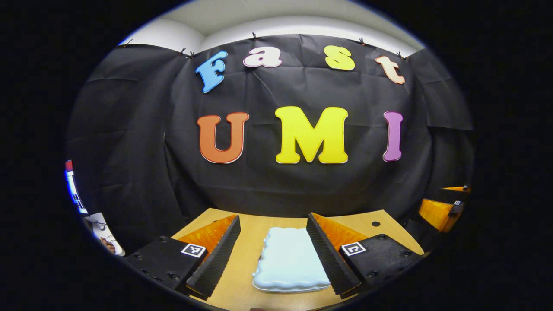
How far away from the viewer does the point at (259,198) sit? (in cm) about 65.8 cm
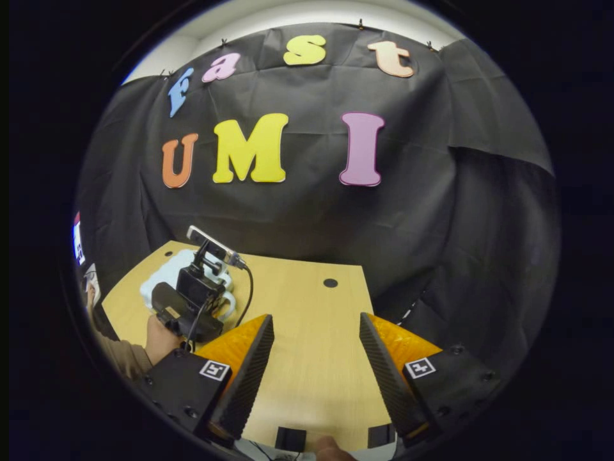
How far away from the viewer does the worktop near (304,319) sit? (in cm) about 58.9 cm
